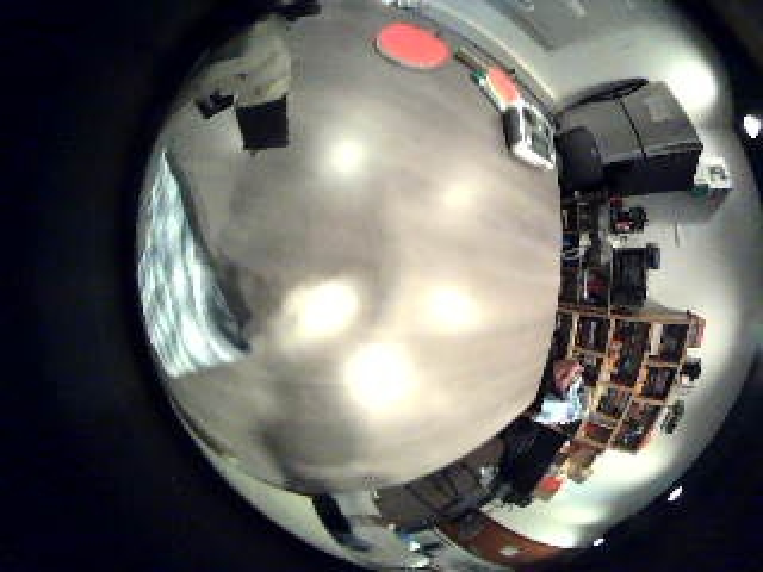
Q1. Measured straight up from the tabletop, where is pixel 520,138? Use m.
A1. 0.041 m

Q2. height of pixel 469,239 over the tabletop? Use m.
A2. 0.000 m

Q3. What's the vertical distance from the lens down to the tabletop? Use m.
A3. 0.224 m

